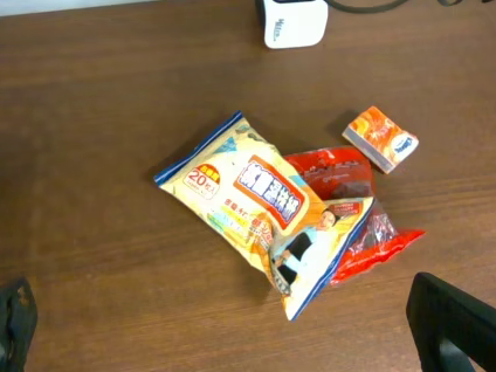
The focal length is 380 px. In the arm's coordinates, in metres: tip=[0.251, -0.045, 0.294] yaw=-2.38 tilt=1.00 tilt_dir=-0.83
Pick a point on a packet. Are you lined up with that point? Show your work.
Packet: pixel (232, 180)
Spot straight below the gripper: (213, 364)
Gap right in the image ≈ 0.016 m
Gap up in the image ≈ 0.173 m
Image right, in the arm's axes = (cos(yaw), sin(yaw)) = (cos(-2.38), sin(-2.38)) = (-0.724, -0.690)
Image up, in the arm's axes = (-sin(yaw), cos(yaw)) = (0.690, -0.724)
Move = gap right × image right + gap up × image up = 0.016 × (-0.724, -0.690) + 0.173 × (0.690, -0.724) = (0.108, -0.136) m
Goal = tip + move = (0.251, -0.045) + (0.108, -0.136) = (0.359, -0.181) m
Length of the move = √(0.108² + (-0.136)²) = 0.174 m
Lined up (within 0.02 m)? 0.174 ≥ 0.02, so no
